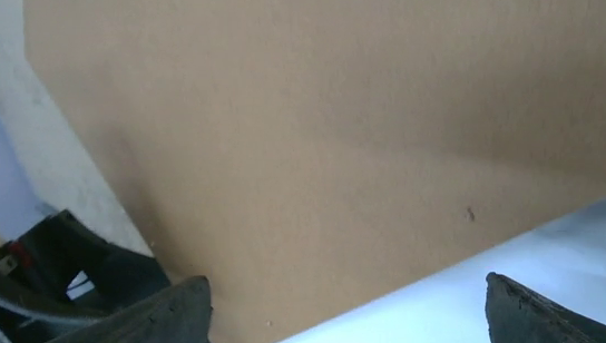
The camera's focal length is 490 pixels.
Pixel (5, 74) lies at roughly 59.5 cm from the camera.
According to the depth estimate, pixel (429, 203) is 17.3 cm from the camera.
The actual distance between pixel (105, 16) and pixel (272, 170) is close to 15.1 cm.
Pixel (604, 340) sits 8.3 cm from the camera.
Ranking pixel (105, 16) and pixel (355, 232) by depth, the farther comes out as pixel (105, 16).
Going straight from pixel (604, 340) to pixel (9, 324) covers 31.3 cm.
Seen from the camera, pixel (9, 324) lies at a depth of 29.2 cm.
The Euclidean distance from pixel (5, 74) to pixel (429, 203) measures 58.5 cm.
